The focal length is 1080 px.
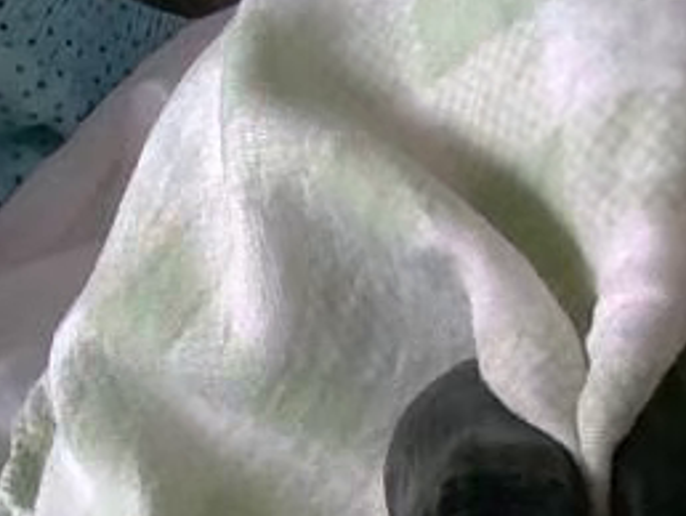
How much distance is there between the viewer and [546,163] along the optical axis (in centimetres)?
8.4

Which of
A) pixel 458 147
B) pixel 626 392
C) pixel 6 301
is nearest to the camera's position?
pixel 626 392

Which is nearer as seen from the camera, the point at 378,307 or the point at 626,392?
the point at 626,392

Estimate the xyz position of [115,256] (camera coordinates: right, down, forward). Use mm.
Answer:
(-25, 0, 124)

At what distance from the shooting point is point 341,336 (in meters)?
0.101

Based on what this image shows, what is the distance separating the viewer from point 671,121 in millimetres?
76

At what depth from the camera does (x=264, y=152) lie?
0.331ft

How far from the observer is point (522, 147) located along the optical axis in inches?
3.42

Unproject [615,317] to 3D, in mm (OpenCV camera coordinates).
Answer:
(19, 4, 75)

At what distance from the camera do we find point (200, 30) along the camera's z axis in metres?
0.278

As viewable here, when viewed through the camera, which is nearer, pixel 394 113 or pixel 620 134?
pixel 620 134

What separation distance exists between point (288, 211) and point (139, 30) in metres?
0.192

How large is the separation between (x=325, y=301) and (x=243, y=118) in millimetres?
19

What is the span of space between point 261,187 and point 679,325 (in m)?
0.042

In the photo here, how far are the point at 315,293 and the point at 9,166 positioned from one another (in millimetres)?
185

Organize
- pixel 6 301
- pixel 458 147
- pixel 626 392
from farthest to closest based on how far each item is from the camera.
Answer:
pixel 6 301
pixel 458 147
pixel 626 392

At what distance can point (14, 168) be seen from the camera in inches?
10.57

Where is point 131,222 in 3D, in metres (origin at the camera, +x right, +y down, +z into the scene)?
(-0.023, -0.004, 0.125)

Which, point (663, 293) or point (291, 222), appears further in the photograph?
point (291, 222)

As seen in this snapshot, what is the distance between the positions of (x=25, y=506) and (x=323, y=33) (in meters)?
0.071

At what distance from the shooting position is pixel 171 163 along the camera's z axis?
121mm

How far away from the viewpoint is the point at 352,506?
10.3 cm
